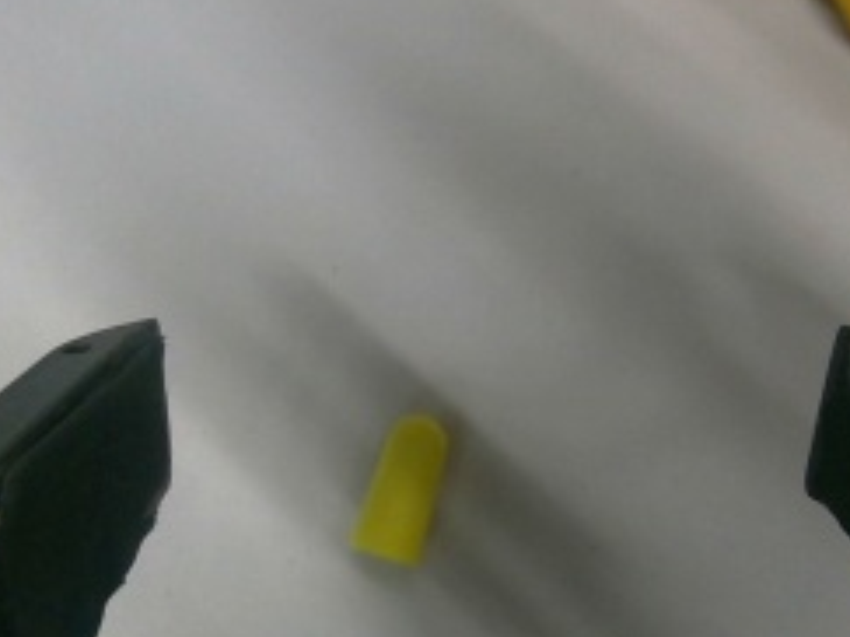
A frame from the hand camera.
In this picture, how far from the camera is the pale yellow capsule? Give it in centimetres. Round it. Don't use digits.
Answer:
Thirteen centimetres
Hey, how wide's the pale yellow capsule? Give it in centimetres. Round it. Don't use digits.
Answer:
One centimetre
